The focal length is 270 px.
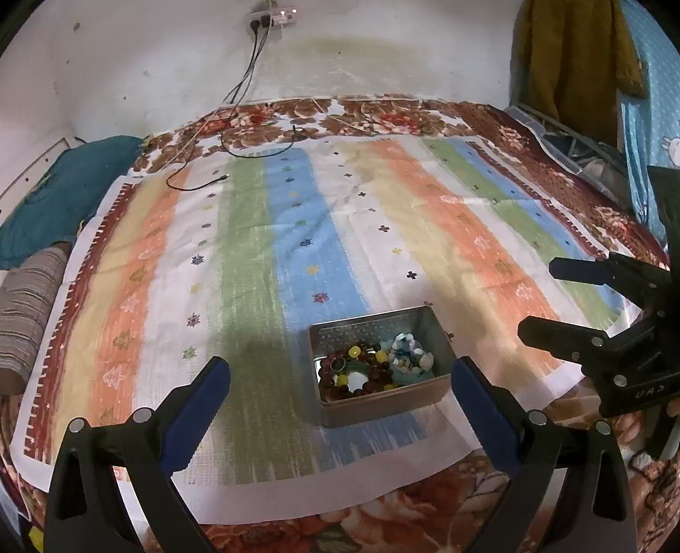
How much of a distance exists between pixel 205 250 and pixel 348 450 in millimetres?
383

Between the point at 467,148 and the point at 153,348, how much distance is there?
3.385ft

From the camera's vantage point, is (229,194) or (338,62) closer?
(229,194)

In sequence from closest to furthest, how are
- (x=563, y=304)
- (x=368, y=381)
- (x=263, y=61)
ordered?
(x=368, y=381), (x=563, y=304), (x=263, y=61)

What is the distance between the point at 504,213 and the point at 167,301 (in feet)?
2.325

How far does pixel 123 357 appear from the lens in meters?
0.288

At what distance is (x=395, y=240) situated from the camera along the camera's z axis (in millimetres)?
464

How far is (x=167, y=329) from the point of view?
12.95 inches

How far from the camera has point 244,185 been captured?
0.594 metres

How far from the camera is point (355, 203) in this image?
53.6 cm

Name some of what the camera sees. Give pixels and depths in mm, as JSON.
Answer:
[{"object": "striped cloth", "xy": [255, 240], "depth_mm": 459}]

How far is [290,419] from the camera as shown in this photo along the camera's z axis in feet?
0.852

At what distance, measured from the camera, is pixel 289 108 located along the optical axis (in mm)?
884

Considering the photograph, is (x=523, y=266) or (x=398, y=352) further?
(x=523, y=266)

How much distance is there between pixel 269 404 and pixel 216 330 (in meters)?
0.126

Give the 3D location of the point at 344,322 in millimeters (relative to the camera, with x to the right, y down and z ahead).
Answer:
(4, 49, 287)

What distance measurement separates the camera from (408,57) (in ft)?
2.766

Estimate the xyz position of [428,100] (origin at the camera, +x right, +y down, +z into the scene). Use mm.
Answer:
(393, -790, 993)
